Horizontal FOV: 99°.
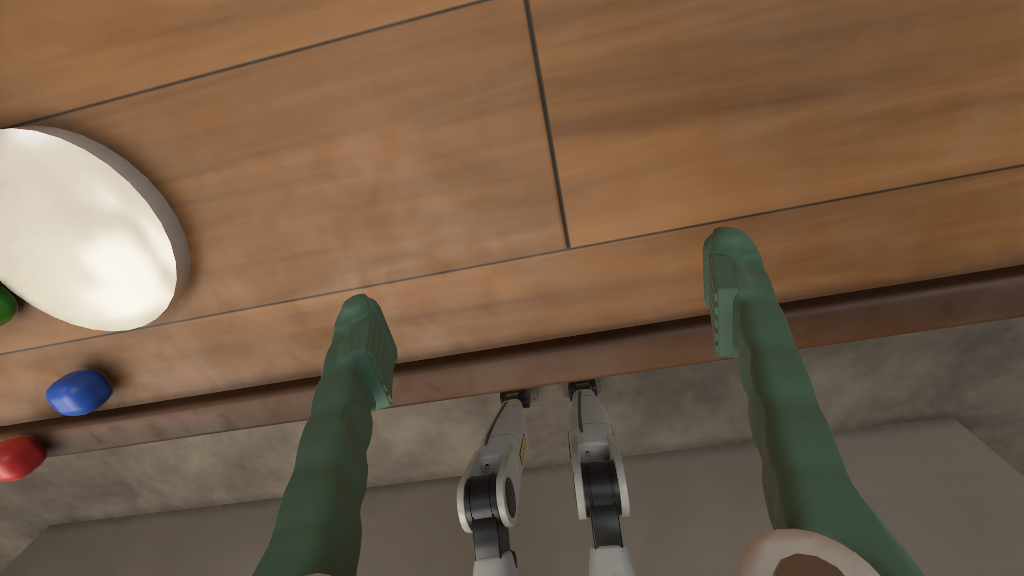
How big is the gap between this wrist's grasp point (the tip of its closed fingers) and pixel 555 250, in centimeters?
8.7

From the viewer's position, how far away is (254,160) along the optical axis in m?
0.242

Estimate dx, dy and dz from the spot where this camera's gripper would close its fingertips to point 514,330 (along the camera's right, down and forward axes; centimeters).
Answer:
(-0.9, 2.4, 10.8)

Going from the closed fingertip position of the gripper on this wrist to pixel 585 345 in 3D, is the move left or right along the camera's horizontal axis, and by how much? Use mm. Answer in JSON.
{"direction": "right", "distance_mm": 35}

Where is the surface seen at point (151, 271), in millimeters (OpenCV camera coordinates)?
(-211, -10, 258)

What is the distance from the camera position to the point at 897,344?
1198mm

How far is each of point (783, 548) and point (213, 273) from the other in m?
0.313

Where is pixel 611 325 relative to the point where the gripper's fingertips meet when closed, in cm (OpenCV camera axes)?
(5.3, 2.0, 10.3)

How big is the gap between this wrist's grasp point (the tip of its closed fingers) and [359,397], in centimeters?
7.7

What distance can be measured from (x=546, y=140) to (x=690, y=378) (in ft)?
3.971

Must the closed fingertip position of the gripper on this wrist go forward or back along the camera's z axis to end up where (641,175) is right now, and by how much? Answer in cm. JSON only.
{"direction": "forward", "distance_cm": 6.0}

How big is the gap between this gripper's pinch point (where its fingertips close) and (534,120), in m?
0.103

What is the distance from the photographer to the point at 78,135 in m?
0.237

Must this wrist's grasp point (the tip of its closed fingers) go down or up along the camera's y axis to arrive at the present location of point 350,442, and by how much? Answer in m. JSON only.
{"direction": "down", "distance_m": 0.037}

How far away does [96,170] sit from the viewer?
0.234 metres

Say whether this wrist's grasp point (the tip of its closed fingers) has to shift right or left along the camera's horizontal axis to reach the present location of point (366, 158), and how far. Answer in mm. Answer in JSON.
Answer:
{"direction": "left", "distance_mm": 90}

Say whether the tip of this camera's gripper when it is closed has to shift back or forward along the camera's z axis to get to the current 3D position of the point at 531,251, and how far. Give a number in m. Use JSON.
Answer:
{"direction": "forward", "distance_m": 0.083}

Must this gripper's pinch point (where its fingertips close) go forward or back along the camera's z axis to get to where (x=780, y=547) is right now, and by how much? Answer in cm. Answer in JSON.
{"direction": "back", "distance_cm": 11.4}

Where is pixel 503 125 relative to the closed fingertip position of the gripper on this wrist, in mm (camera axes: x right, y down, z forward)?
(-15, -88, 51)

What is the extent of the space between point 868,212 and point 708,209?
0.283 feet
